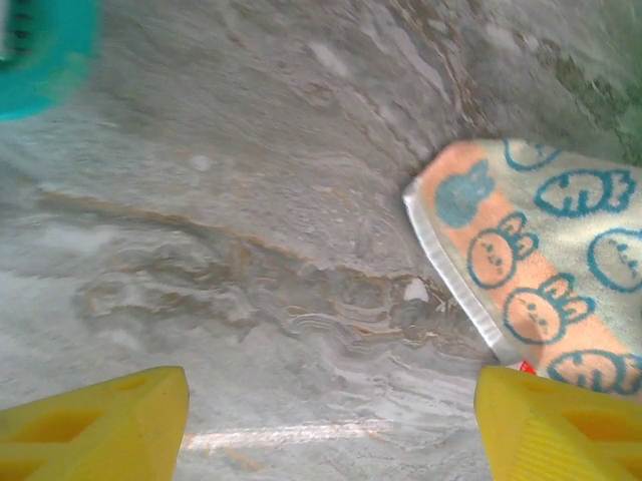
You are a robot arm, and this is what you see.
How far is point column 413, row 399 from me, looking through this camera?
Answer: 303 millimeters.
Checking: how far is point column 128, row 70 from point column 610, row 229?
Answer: 341 millimeters.
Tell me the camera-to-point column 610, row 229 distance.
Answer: 285 millimeters.
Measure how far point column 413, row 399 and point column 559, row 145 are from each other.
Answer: 253 millimeters.
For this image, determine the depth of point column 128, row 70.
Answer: 228 millimeters.
